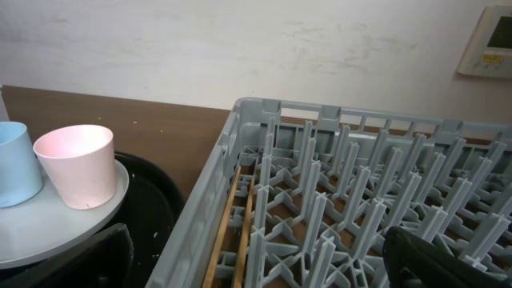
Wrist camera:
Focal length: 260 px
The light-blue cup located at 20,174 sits 30.5 cm from the camera.
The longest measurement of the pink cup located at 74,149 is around 10.1 cm.
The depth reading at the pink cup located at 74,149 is 32.0 cm.
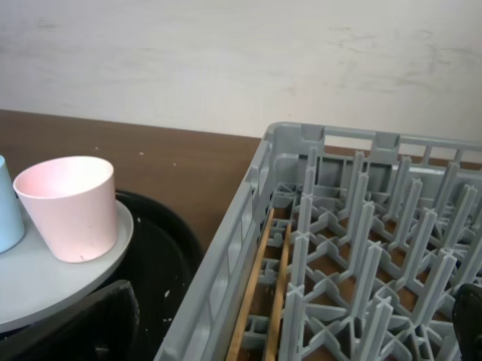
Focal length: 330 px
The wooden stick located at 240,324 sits 25.4 cm from the camera.
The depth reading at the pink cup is 32.0 cm.
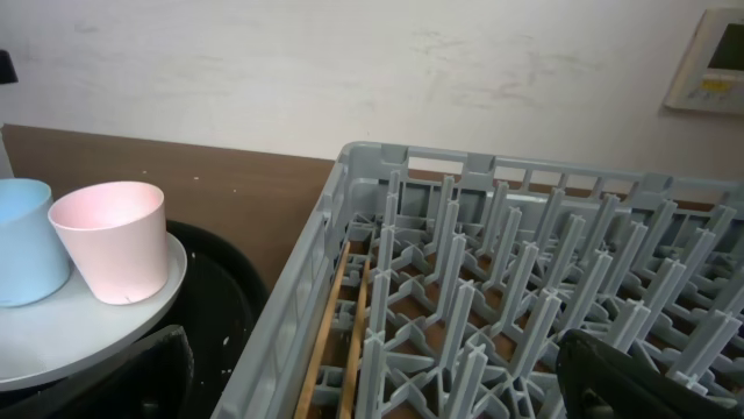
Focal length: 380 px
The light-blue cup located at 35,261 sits 30.5 cm from the camera.
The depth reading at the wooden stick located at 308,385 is 24.8 cm.
